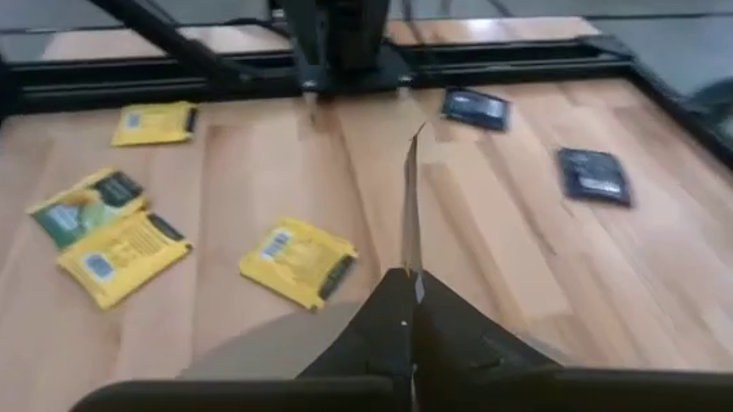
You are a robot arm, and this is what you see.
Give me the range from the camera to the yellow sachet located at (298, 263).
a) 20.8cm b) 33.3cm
b
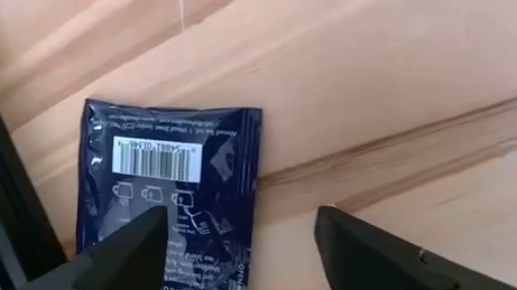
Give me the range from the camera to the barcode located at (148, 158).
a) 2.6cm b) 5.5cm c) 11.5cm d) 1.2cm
c
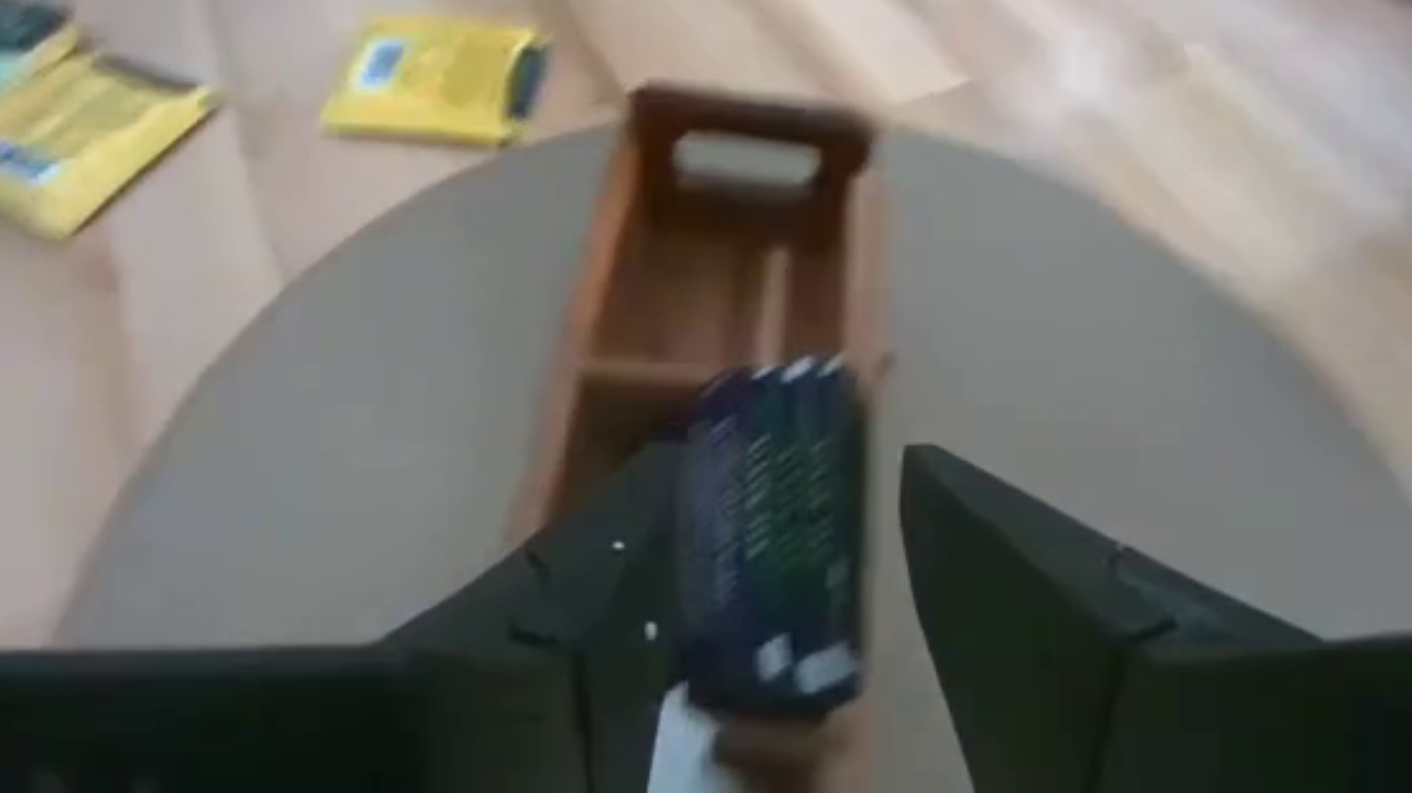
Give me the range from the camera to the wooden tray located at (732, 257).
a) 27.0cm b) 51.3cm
a
